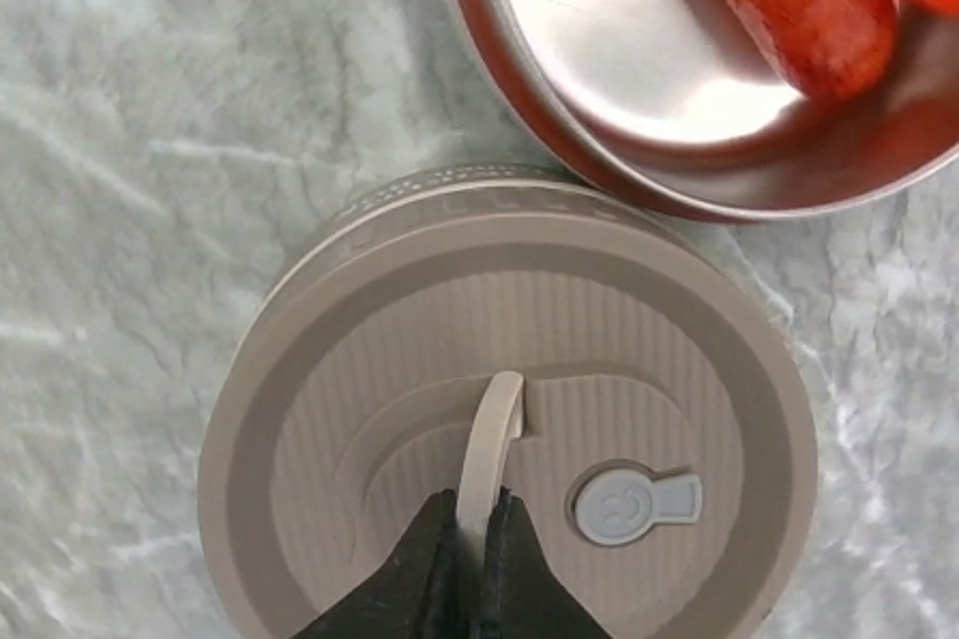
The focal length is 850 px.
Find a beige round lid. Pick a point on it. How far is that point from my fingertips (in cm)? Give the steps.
Where the fingertips would meet: pixel (475, 514), depth ≈ 14.9 cm
Beige round lid: pixel (664, 472), depth ≈ 15.8 cm
Forward = object depth - fingertip depth = 15.8 - 14.9 = 0.9 cm
Right of the fingertips ≈ 3.5 cm
Down from the fingertips ≈ -0.7 cm
Straight-line distance = sqrt(forward^2 + right^2 + down^2) = sqrt(0.9^2 + 3.5^2 + (-0.7)^2) = 3.7 cm
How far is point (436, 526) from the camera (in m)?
0.124
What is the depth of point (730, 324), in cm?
14.8
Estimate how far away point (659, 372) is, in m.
0.152
